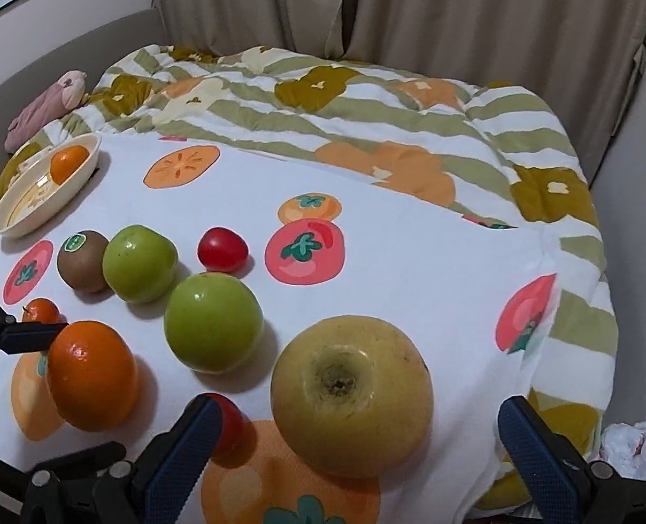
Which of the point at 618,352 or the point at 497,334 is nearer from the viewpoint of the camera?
the point at 497,334

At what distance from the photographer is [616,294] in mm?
603

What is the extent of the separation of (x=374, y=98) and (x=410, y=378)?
759 millimetres

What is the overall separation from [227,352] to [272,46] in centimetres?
142.4

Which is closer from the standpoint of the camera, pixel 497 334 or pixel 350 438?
pixel 350 438

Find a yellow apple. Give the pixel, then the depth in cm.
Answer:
(351, 400), 10.7 cm

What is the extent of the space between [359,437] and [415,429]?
0.073ft

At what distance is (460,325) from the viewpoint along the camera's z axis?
185mm

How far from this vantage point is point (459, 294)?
0.20 m

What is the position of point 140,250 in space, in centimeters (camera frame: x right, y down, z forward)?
(-11.2, -1.0, 18.0)

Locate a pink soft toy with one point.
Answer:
(44, 107)

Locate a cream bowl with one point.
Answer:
[84, 171]

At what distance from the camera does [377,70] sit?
102.2 centimetres

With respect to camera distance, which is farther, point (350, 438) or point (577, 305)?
point (577, 305)

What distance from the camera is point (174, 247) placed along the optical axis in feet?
0.66

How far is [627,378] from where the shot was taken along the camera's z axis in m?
0.44

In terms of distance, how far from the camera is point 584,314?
0.34 m

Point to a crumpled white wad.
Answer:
(627, 443)

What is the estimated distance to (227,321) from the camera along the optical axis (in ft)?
0.48

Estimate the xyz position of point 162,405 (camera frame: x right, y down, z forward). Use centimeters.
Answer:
(-9.5, 7.8, 16.0)

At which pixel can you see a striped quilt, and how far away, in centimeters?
(356, 96), 73.8 centimeters

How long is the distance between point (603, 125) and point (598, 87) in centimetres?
14.3
